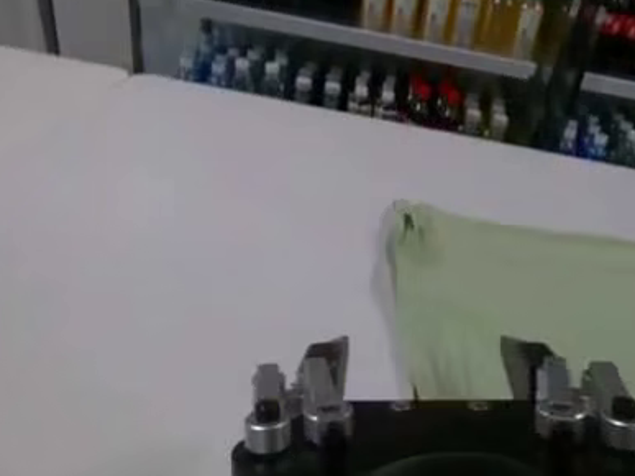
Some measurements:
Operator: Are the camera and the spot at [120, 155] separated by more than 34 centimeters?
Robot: yes
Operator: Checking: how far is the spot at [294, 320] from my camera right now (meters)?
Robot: 0.363 meters.
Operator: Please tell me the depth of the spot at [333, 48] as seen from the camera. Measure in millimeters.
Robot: The depth is 1515 millimeters.
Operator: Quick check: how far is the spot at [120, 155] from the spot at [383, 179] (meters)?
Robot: roughly 0.238 meters
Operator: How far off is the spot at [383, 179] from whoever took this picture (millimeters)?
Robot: Maybe 523 millimeters.
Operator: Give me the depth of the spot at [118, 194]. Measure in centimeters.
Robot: Depth: 45.9 centimeters.
